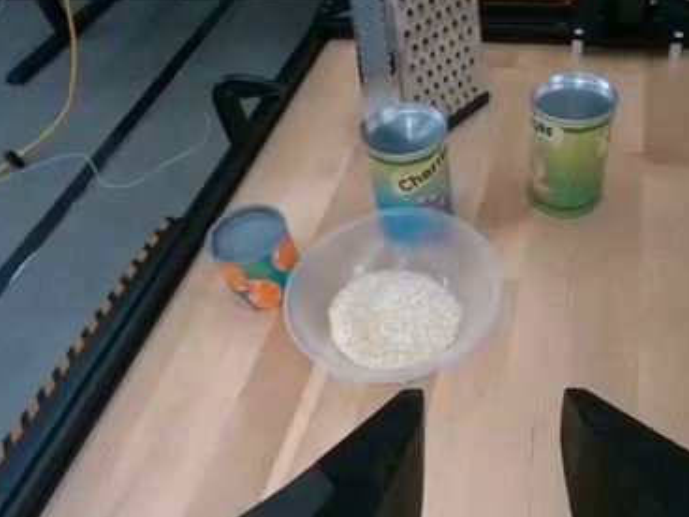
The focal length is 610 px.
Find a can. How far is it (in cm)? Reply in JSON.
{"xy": [575, 96], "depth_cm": 48.4}
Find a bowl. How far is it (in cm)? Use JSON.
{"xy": [418, 240], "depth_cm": 48.6}
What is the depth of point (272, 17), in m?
2.674
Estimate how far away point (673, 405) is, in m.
0.411
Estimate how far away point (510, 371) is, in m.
0.439
